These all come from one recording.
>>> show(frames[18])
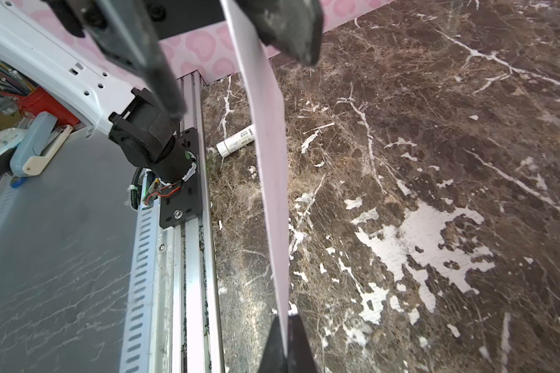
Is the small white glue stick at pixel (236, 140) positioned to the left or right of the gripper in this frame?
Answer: left
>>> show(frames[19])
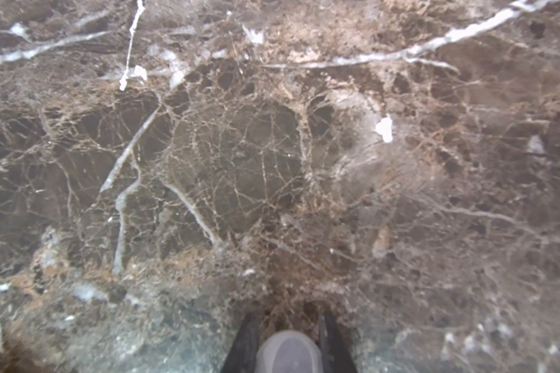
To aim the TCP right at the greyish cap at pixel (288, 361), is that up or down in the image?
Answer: down
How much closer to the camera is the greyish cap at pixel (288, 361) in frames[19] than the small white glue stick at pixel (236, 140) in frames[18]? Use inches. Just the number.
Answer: 13.9
